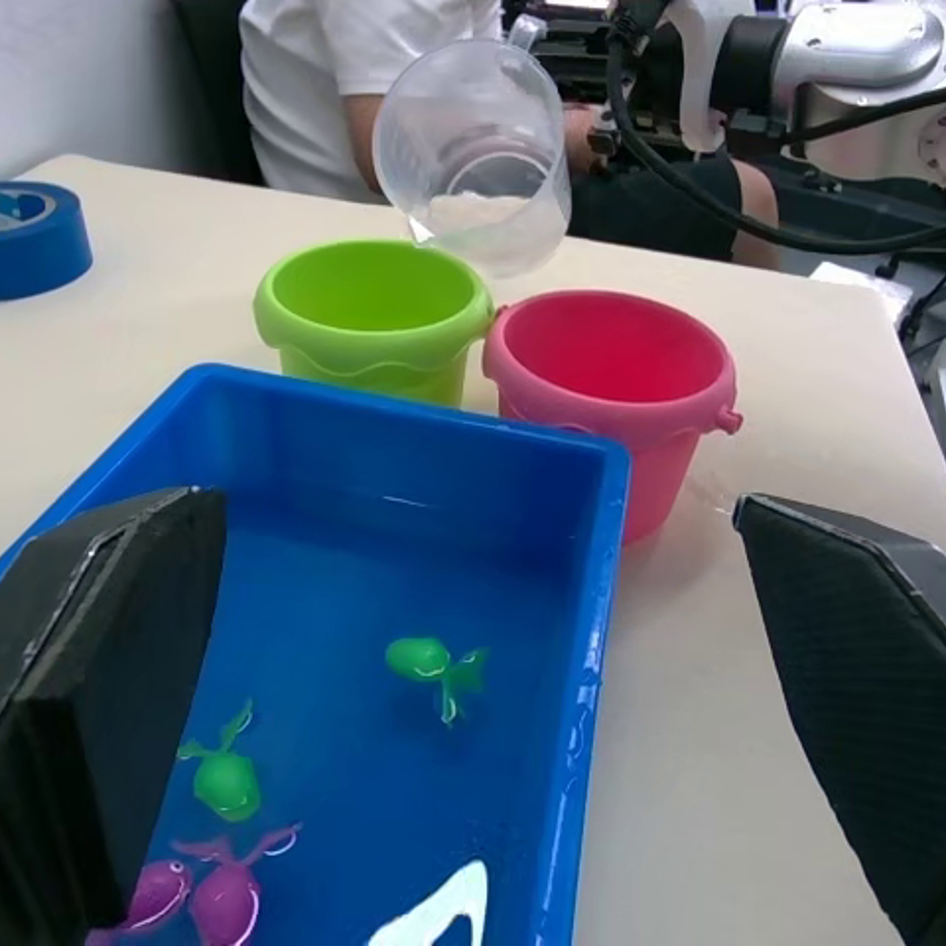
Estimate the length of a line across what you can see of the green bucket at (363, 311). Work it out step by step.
Actual size ≈ 11.1 cm
Edge pixels: (257, 290), (483, 335)
Size in the image = √((483 − 257)² + (335 − 290)²) = 230 px
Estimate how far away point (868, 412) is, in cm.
50.4
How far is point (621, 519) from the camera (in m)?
0.28
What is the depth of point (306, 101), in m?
0.92
